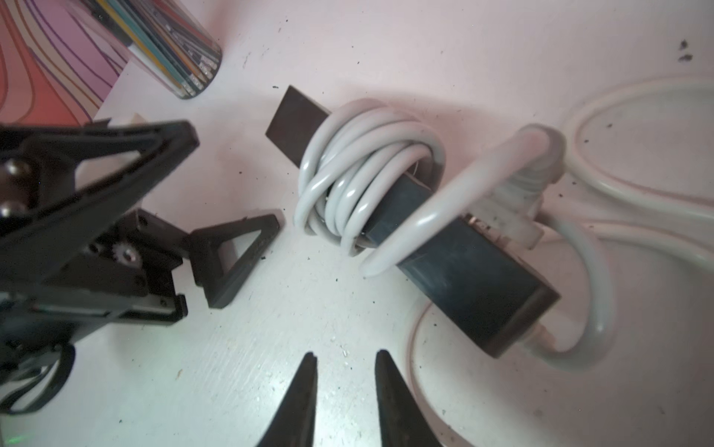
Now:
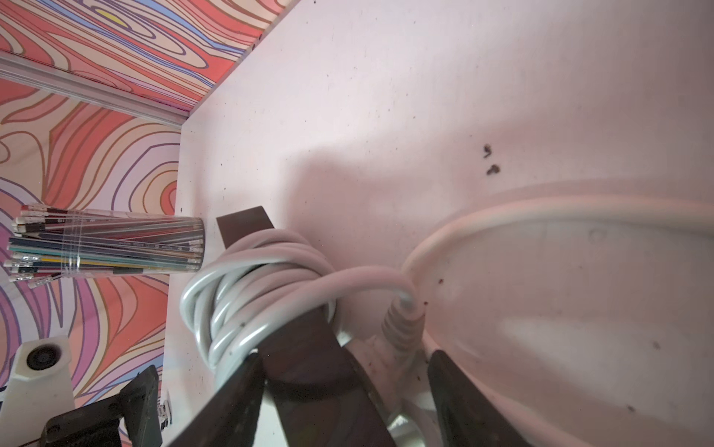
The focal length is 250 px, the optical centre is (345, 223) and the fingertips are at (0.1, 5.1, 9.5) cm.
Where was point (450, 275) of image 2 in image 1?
[622, 121]
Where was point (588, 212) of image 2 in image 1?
out of view
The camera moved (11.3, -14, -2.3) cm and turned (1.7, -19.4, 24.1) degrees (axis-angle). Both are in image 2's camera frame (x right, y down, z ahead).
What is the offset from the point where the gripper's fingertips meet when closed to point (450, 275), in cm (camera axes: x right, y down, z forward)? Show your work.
In image 1: (622, 121)
Lens distortion: small
With the camera's turn undone = (622, 121) rotated by (-1.7, 19.4, -24.1) degrees = (786, -118)
Shift in y = -118 − 275 = -393 px
Pixels from centre = -118 − 223 = -341 px
Depth = (focal length × move down − pixels from centre × move ahead) ÷ shift = (250 × (-14) − (-341) × (-2.3)) ÷ (-393) = (-3500 − 784.3) ÷ (-393) = -4284.3 ÷ (-393) = 10.9 cm
Right of the camera ≈ 4.6 cm
Down from the camera ≈ 2.1 cm
Offset = (right, down, depth) − fingertips = (4.6, 2.1, 10.9) − (0.1, 5.1, 9.5) = (4.5, -3.0, 1.4) cm
Between the fingers? no
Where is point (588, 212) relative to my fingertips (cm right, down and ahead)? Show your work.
In image 1: out of view, so can't triangulate
Depth by eye ≈ 8.0 cm
Right of the camera = (x − centre x) × depth ÷ focal length = (588 − 345) × 8.0 ÷ 250 = 7.8 cm
Down from the camera = (y − centre y) × depth ÷ focal length = (212 − 223) × 8.0 ÷ 250 = -0.4 cm
Offset = (right, down, depth) − fingertips = (7.8, -0.4, 8.0) − (0.1, 5.1, 9.5) = (7.7, -5.5, -1.5) cm
Between the fingers? no
